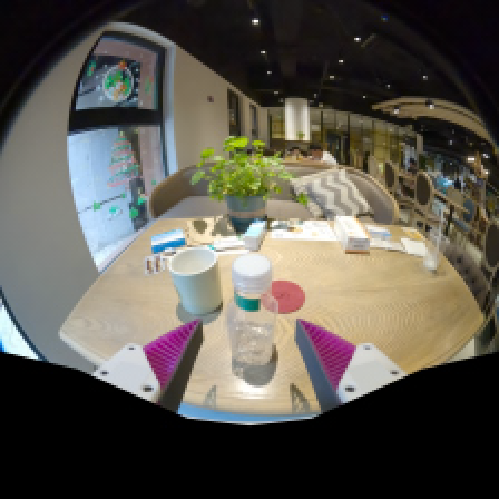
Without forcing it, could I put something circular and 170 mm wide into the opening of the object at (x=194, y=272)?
no
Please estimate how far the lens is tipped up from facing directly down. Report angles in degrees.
approx. 58°
